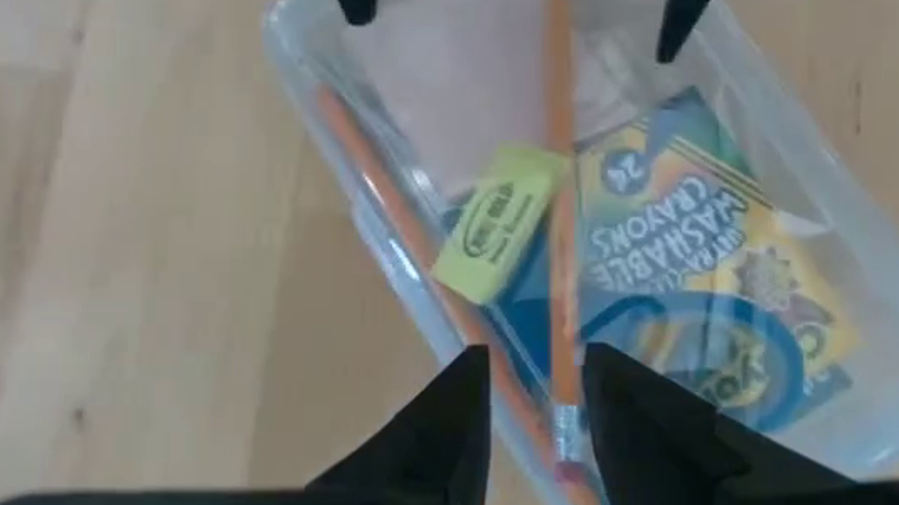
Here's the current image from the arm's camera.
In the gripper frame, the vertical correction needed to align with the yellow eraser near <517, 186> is 0.021 meters up.
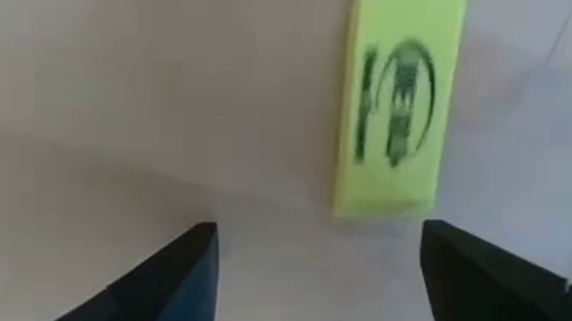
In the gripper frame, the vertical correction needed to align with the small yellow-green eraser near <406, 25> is 0.047 meters up.
